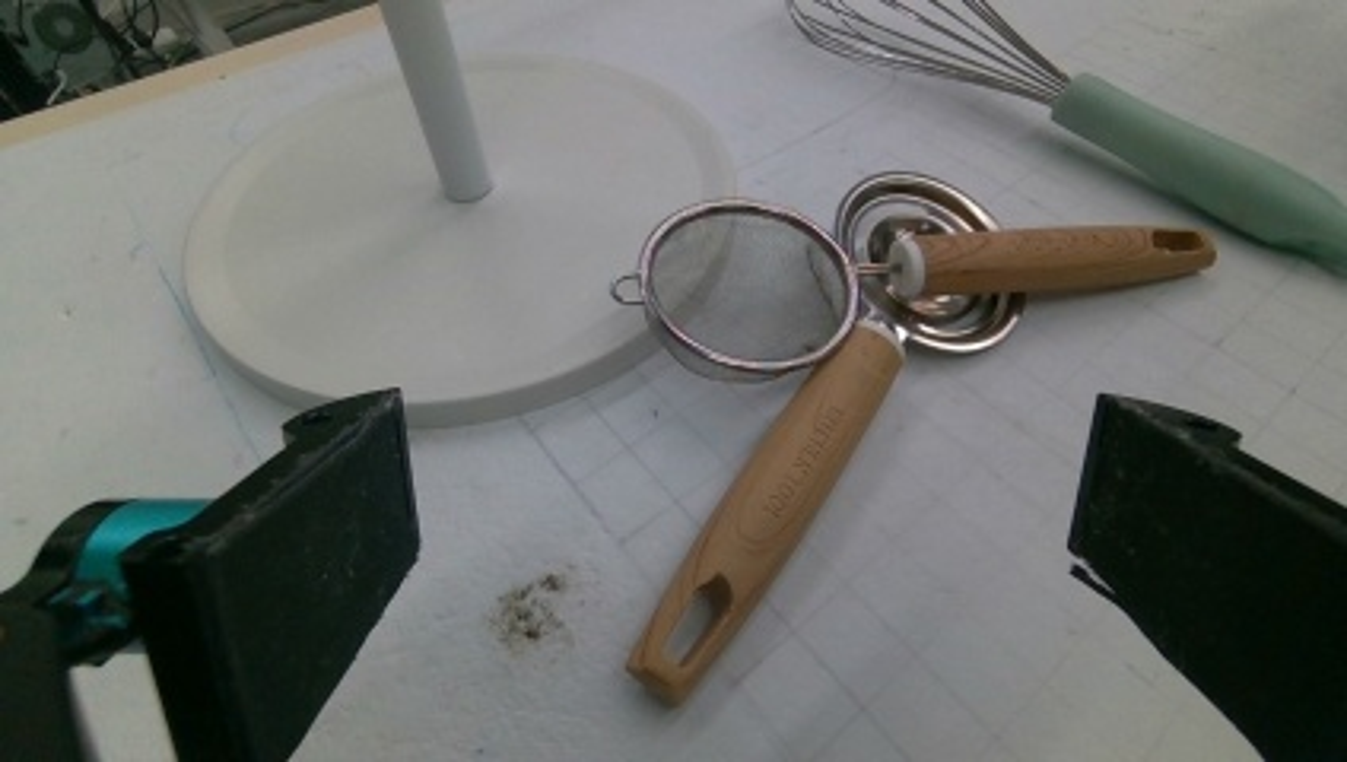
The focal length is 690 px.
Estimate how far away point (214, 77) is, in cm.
35.1
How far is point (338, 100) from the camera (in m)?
0.309
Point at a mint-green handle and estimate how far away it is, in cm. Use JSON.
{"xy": [1265, 198], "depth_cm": 25.0}
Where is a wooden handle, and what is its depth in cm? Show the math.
Location: (754, 528)
Endpoints: (731, 485), (802, 532)
Size in the image = sqrt((802 - 731)^2 + (532 - 485)^2) = 85 px
True size ≈ 2.2 cm
Distance from the camera = focal length * true size / size in the image = 690 * 2.2 / 85 = 17.9 cm
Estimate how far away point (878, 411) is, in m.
0.216
